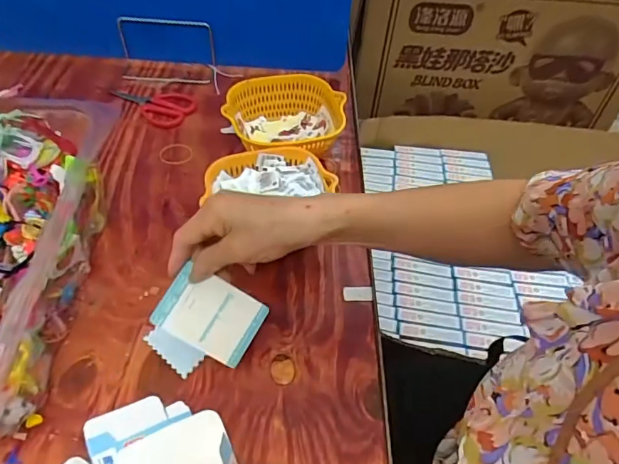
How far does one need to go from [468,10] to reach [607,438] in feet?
2.41

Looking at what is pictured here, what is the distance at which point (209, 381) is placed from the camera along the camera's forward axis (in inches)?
16.57

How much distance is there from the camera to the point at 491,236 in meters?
0.39

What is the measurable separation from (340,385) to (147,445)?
204 millimetres

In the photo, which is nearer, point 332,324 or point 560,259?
point 560,259

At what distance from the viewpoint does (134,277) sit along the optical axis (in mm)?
490

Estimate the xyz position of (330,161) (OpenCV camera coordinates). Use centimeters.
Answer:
(2.9, -9.6, 61.6)

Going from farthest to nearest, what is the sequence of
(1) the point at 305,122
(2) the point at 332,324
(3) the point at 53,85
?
(3) the point at 53,85, (1) the point at 305,122, (2) the point at 332,324

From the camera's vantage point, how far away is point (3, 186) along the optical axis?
1.411 feet

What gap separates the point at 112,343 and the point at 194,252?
0.460ft

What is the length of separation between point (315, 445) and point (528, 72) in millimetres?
786

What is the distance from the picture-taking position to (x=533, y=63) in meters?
0.84

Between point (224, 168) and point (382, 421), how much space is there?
0.32 meters

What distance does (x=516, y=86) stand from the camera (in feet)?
2.87

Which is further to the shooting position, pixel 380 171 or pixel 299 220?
pixel 380 171

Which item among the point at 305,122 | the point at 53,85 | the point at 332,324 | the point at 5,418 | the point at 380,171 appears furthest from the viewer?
the point at 380,171

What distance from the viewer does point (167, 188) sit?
22.69 inches

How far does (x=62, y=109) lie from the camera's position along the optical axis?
46.8cm

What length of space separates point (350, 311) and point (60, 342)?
0.29 metres

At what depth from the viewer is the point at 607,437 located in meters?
0.21

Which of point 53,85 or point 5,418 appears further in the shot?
point 53,85

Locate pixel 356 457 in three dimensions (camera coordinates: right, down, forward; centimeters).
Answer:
(4.0, 19.4, 38.8)

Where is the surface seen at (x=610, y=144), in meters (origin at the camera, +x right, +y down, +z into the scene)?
(0.578, -0.168, 0.879)
